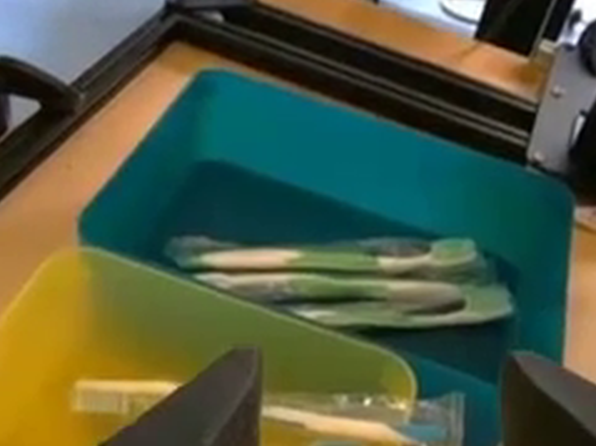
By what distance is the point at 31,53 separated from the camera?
209.5cm

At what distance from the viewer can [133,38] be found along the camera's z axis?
62.9 cm

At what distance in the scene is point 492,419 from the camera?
40.0 centimetres

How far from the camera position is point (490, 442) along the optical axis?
1.364 ft

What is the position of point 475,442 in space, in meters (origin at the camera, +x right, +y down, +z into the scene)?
(0.092, 0.114, 0.416)

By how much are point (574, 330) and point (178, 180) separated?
0.273 meters

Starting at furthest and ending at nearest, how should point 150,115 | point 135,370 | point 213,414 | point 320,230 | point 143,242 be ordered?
1. point 150,115
2. point 320,230
3. point 143,242
4. point 135,370
5. point 213,414

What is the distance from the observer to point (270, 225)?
529 mm

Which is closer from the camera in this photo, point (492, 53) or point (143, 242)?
point (143, 242)

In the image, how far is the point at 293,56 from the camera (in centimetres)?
66.9

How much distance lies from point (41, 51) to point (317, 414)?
1963 millimetres

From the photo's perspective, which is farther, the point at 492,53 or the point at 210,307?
the point at 492,53

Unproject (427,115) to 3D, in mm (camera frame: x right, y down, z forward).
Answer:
(103, -84, 641)

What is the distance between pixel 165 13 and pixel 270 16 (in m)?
0.090

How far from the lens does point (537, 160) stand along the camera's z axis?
1.984 feet

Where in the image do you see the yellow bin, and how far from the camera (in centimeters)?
(48, 342), 39.8 centimeters

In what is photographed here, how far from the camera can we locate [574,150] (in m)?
0.625

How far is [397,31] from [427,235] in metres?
0.266
